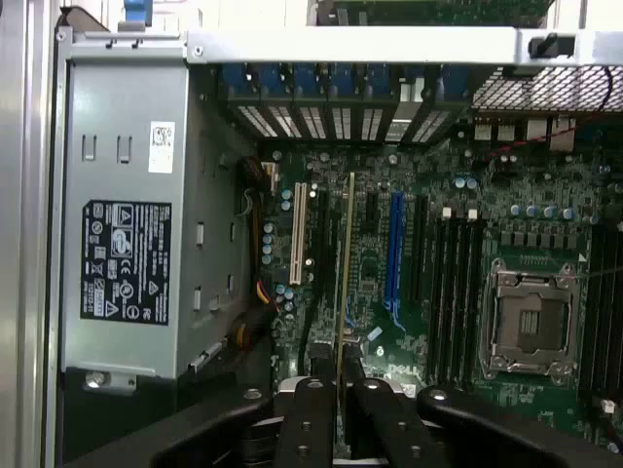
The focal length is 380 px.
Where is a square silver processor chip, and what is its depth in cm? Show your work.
Location: (531, 307)
Opposite edges: (526, 373), (534, 273)
Span in pixels = √((534 − 526)² + (373 − 273)²) = 100 px
True span ≈ 9.4 cm
Distance from the camera = focal length × true span / span in pixels = 380 × 9.4 / 100 = 35.7 cm
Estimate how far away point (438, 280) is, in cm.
36.4
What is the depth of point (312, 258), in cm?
37.2
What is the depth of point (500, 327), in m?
0.359
